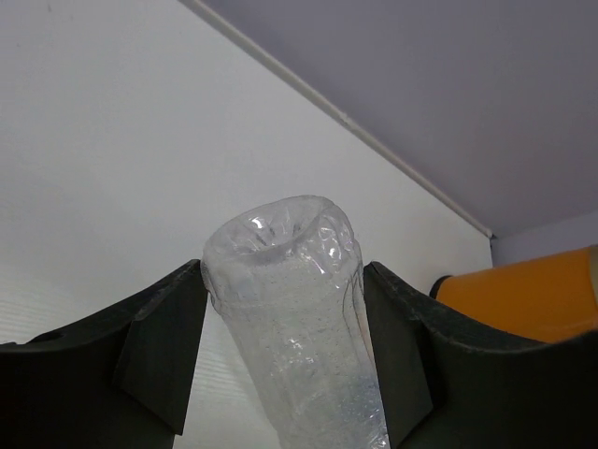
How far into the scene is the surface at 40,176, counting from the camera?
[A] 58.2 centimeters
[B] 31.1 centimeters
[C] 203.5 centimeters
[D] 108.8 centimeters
B
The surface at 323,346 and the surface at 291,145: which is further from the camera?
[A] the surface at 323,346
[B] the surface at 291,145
B
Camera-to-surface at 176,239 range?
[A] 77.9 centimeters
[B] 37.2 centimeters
B
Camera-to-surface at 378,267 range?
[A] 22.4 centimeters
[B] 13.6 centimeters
B
